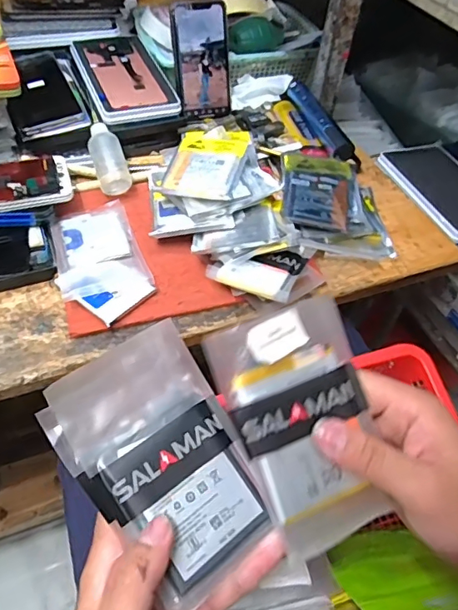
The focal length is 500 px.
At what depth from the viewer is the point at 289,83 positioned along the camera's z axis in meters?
0.705

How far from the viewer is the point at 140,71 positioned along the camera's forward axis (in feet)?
2.075

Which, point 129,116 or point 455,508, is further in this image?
point 129,116

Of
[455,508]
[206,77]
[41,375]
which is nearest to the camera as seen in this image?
[455,508]

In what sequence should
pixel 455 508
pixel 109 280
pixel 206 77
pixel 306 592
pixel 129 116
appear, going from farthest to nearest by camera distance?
1. pixel 206 77
2. pixel 129 116
3. pixel 109 280
4. pixel 306 592
5. pixel 455 508

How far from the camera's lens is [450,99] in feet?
3.171

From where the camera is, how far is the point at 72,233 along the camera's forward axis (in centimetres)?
51.3

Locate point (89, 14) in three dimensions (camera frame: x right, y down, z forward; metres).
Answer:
(-0.192, -0.399, 0.663)

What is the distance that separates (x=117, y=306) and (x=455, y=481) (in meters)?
0.304

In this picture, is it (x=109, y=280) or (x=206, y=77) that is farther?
(x=206, y=77)

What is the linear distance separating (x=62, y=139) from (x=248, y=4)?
1.107ft

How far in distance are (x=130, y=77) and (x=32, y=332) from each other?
0.361 metres

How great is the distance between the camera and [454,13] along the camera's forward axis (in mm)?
482

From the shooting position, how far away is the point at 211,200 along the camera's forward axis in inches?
20.29

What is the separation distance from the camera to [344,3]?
0.584 m

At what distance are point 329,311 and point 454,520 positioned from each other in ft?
0.408

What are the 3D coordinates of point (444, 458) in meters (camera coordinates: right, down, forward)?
(0.115, 0.082, 0.278)

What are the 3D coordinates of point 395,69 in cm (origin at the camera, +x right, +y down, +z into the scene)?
(31.7, -45.1, 94.4)

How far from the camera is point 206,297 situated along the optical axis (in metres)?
0.487

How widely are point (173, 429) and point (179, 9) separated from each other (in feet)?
1.775

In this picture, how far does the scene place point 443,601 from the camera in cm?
32.3

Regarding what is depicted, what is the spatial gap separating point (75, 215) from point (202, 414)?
32.5 cm
